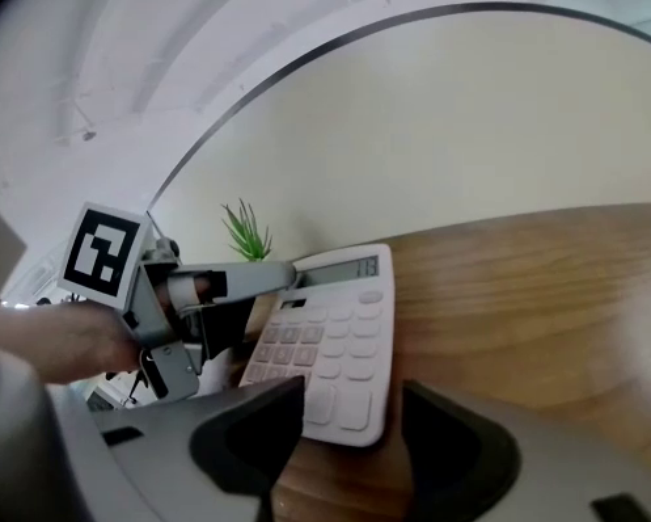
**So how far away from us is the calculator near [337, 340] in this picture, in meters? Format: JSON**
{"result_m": 0.128}

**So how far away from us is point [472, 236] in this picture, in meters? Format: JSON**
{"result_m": 0.193}

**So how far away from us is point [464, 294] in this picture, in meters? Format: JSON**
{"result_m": 0.137}

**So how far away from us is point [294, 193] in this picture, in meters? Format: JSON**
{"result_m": 0.294}

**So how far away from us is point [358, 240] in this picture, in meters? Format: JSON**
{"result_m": 0.299}

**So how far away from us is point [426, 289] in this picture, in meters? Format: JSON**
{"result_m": 0.162}

